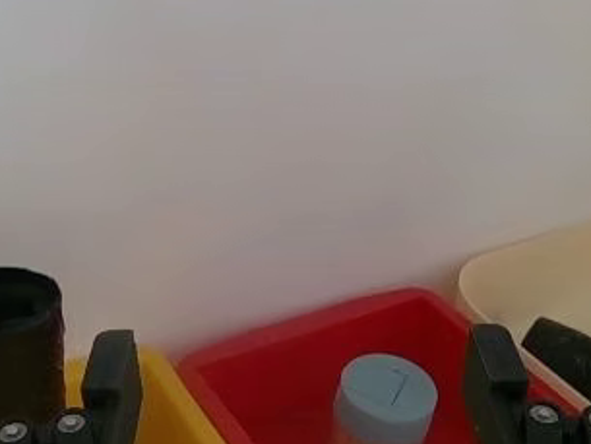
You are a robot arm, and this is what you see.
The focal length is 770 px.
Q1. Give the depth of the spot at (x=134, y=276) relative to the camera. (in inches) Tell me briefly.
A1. Approximately 15.3in.

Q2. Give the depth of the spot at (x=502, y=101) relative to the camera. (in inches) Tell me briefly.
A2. Approximately 18.7in.

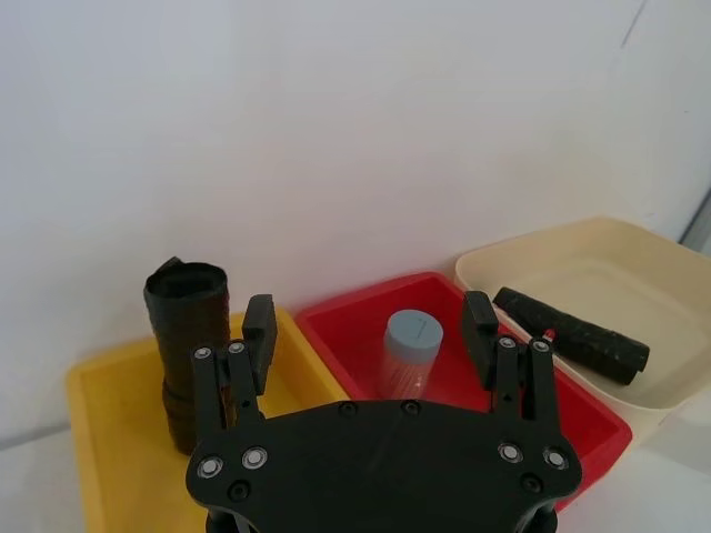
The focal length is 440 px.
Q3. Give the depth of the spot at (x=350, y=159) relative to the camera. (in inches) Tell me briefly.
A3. Approximately 14.5in.

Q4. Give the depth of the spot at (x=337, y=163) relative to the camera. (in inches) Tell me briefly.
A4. Approximately 14.3in.

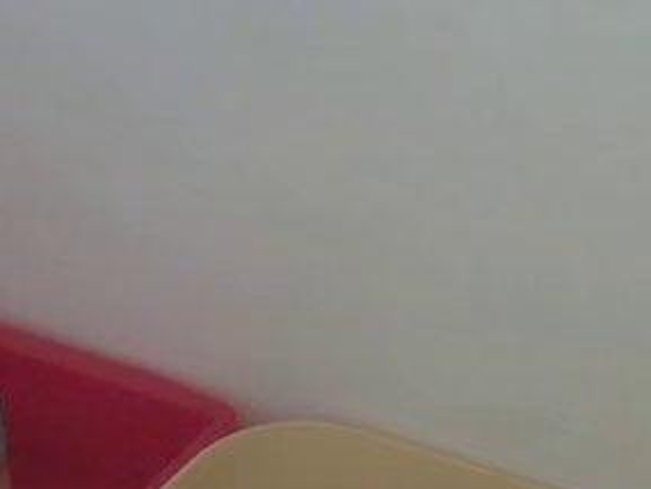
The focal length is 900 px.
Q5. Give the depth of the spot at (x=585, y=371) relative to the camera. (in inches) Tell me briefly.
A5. Approximately 13.1in.

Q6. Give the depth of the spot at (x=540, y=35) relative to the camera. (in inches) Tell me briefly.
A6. Approximately 11.5in.

